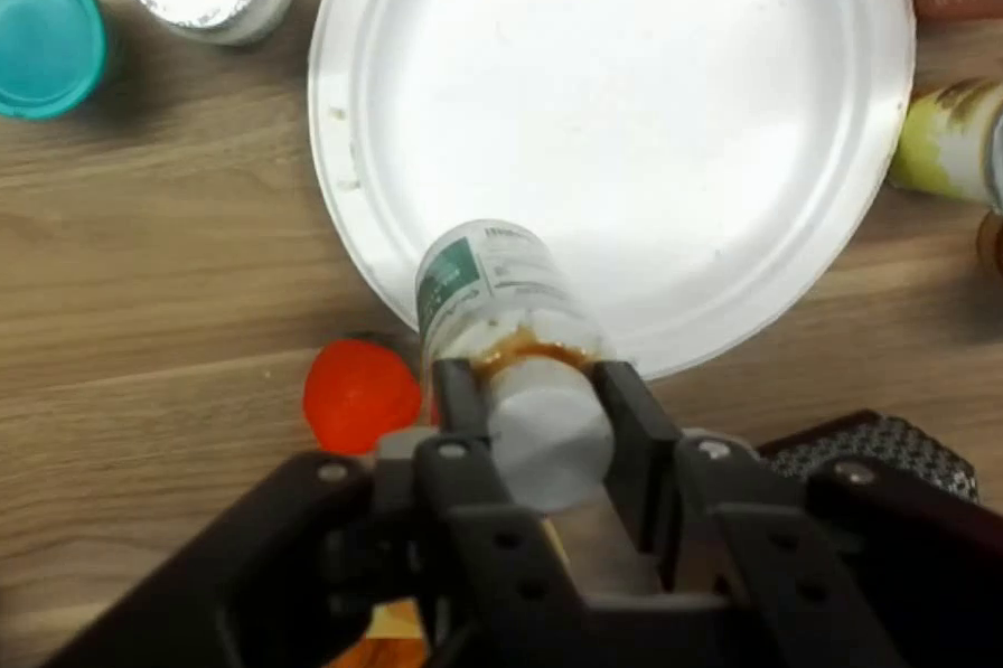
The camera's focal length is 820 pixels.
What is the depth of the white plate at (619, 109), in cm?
30.5
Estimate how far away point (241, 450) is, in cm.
35.3
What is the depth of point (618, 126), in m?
0.317
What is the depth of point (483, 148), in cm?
31.8
